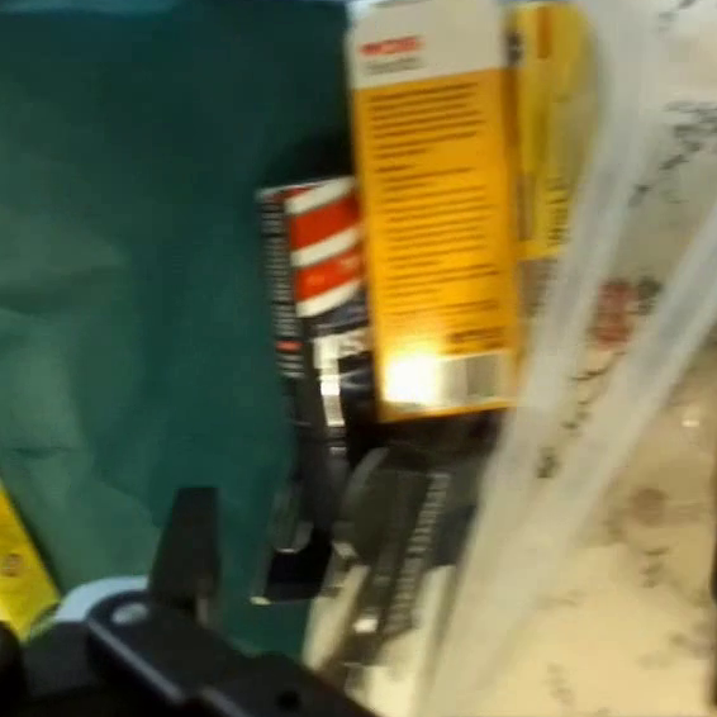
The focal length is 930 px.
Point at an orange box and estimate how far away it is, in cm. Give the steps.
Pixel: (441, 213)
Endpoints: (361, 206), (515, 196)
Size in the image = sqrt((515 - 361)**2 + (206 - 196)**2) = 154 px
Physical size ~ 5.1 cm
Distance from the camera = focal length * physical size / size in the image = 930 * 5.1 / 154 = 30.8 cm
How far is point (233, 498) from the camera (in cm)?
34.5
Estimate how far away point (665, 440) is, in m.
0.485
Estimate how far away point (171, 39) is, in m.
0.287
